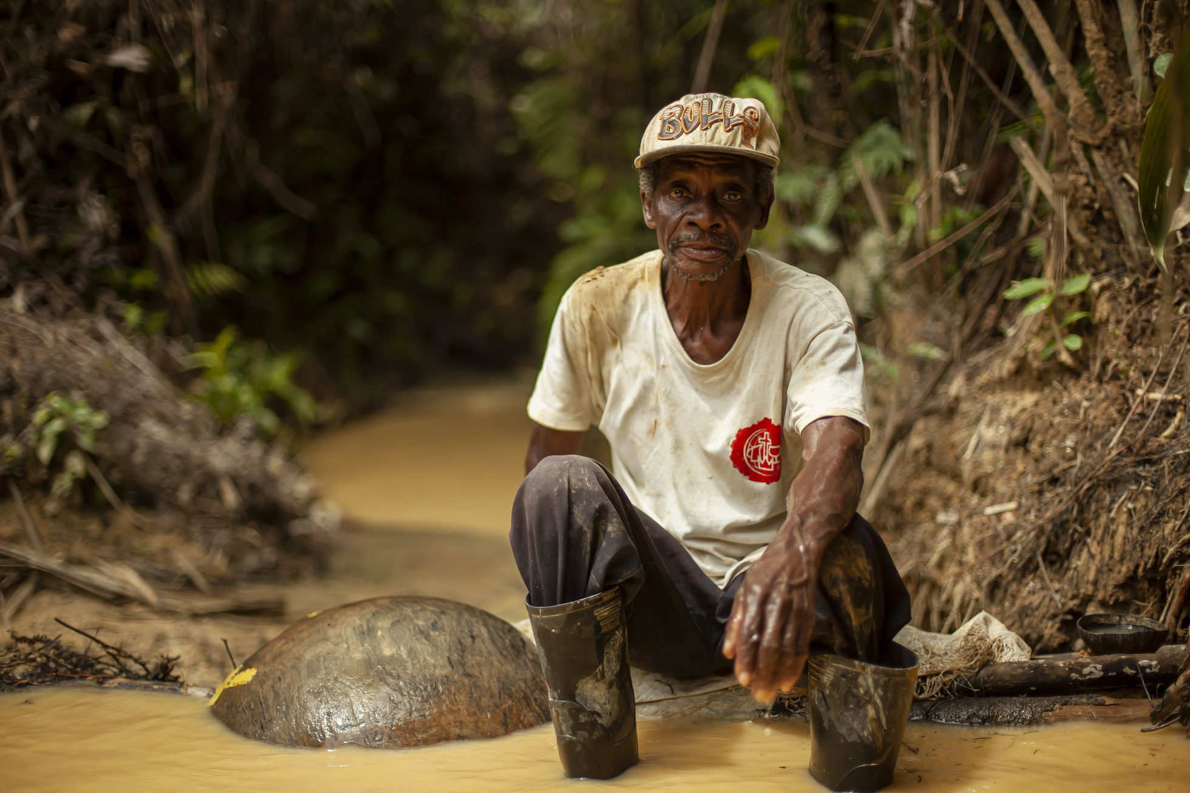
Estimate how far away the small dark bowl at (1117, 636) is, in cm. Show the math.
Endpoints: (1079, 635), (1168, 630)
Real size ≈ 23.1 cm
Size in pixels = √((1168 − 1079)² + (635 − 630)²) = 89 px
Focal length ≈ 920 px
Distance = focal length × real size ÷ size in pixels = 920 × 23.1 ÷ 89 = 238.8 cm
